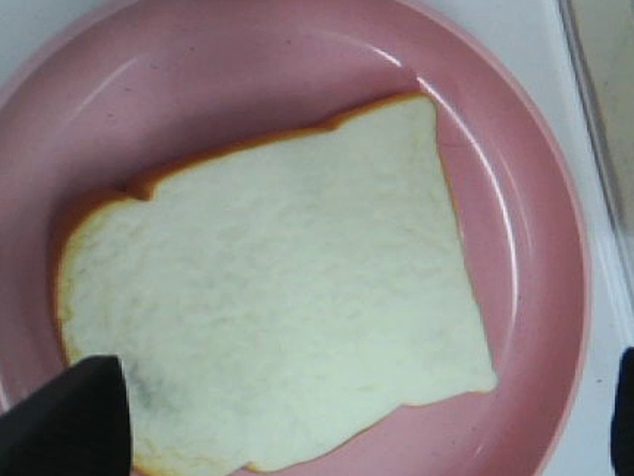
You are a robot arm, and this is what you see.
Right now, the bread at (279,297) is 102 mm from the gripper tips.
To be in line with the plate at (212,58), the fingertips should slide 47 mm to the left.
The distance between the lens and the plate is 225 mm.
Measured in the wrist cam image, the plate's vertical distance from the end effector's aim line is 38 mm up.
